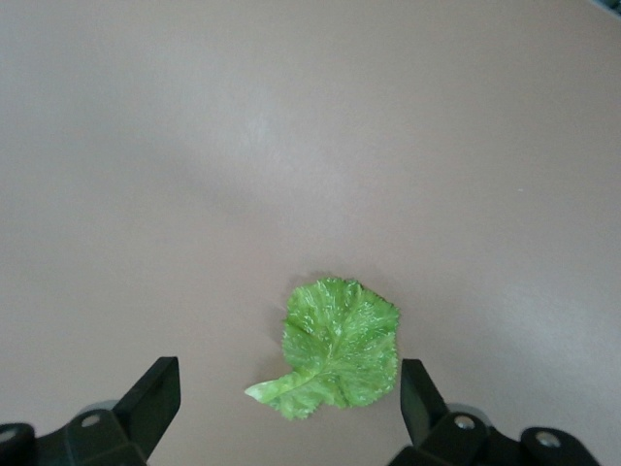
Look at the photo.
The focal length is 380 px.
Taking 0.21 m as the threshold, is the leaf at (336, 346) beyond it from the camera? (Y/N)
Y
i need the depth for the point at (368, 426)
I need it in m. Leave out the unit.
0.37
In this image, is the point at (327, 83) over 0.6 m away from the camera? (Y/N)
N
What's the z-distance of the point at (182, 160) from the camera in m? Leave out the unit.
0.39
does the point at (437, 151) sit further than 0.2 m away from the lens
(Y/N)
Y
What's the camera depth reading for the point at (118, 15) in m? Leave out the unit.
0.39
